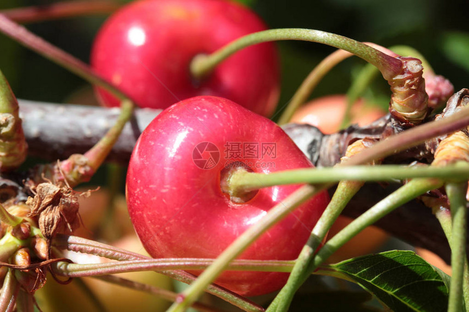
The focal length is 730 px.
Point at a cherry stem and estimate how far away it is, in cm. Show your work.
Location: (165, 266)
Endpoints: (54, 268), (293, 264)
Span in pixels = sqrt((293 - 54)^2 + (268 - 264)^2) = 239 px
Real span: about 2.6 cm
Depth = focal length * real span / span in pixels = 730 * 2.6 / 239 = 7.9 cm
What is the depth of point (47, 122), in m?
0.119
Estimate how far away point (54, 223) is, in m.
0.085
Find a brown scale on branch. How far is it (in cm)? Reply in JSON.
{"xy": [409, 93], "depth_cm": 8.5}
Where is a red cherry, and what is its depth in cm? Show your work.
Location: (198, 193)
Endpoints: (149, 126), (294, 258)
Span in pixels = sqrt((294 - 149)^2 + (258 - 126)^2) = 196 px
Real span: about 2.3 cm
Depth = focal length * real span / span in pixels = 730 * 2.3 / 196 = 8.6 cm
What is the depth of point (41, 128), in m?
0.118
